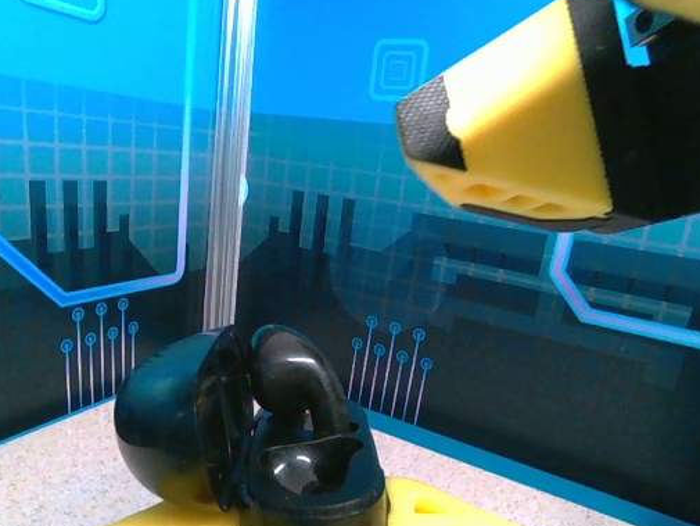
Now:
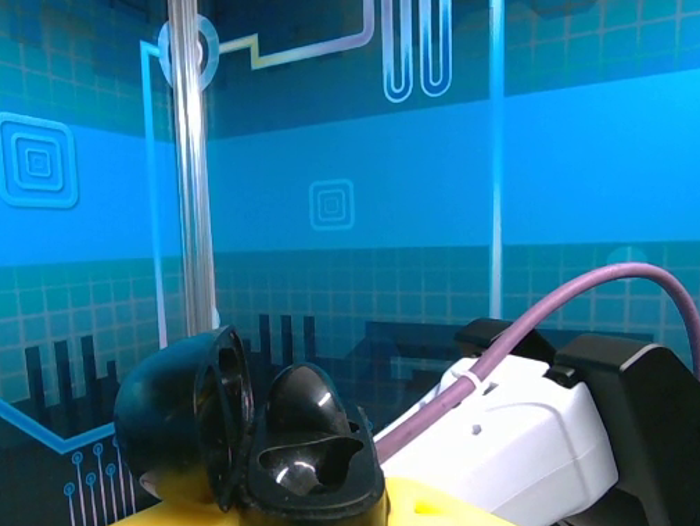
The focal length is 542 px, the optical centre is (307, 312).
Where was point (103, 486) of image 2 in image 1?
[103, 349]
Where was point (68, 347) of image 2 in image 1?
[78, 189]
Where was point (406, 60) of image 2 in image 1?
out of view
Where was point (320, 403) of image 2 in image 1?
moved
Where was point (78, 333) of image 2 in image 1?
[90, 176]
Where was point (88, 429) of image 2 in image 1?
[92, 285]
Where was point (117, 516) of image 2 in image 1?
[114, 383]
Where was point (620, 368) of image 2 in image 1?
moved
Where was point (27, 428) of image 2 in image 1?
[25, 271]
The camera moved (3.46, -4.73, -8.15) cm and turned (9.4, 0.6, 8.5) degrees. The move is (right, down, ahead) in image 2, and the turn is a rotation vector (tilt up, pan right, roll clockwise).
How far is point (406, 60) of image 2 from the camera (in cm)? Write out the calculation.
Same point in image 1: out of view, so can't triangulate
Depth ≈ 73.7 cm
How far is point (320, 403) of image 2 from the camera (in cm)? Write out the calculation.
Same point in image 1: it moved, so can't triangulate
Depth ≈ 9.3 cm
